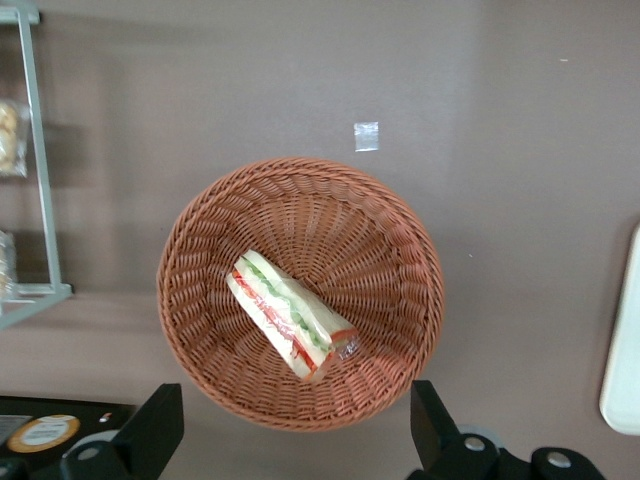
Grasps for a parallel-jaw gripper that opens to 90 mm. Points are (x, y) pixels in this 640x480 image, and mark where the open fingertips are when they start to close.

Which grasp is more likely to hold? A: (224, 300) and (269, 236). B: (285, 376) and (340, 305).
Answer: B

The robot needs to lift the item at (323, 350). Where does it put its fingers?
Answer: [[266, 356], [318, 288]]

